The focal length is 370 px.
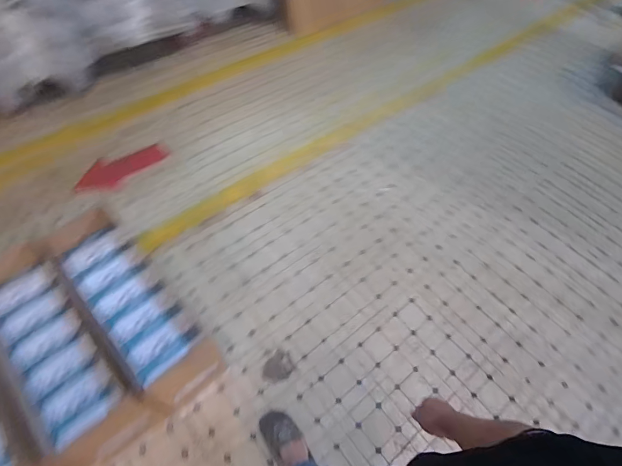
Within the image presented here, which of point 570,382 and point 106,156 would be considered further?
point 106,156

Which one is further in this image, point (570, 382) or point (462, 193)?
point (462, 193)

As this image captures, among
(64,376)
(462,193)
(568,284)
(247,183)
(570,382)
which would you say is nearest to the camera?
(64,376)

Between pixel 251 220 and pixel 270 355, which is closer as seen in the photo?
pixel 270 355

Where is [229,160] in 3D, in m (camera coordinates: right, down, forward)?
(-0.524, -0.471, 2.401)

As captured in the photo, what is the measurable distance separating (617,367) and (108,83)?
2904mm

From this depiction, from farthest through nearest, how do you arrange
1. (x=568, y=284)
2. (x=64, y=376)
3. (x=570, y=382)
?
(x=568, y=284), (x=570, y=382), (x=64, y=376)

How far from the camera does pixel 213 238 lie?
5.726 ft

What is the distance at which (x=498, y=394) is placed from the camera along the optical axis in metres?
1.354

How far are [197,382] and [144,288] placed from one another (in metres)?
0.371

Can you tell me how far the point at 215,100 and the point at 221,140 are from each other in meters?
0.277

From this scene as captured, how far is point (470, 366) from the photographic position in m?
1.408

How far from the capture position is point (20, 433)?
96.3 cm

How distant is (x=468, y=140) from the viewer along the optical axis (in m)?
2.033

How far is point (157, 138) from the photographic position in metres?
2.286

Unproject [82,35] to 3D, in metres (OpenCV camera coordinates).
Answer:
(-1.260, -1.092, 2.081)

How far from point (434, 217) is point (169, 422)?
1.421m

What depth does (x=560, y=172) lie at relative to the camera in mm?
1986

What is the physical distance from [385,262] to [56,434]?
1278 mm

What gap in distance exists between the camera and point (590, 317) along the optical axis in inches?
59.27

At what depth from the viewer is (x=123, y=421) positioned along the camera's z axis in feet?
3.559

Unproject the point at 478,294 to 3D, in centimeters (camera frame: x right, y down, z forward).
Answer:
(72.5, 26.3, 158.0)

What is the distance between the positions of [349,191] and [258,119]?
0.918 m
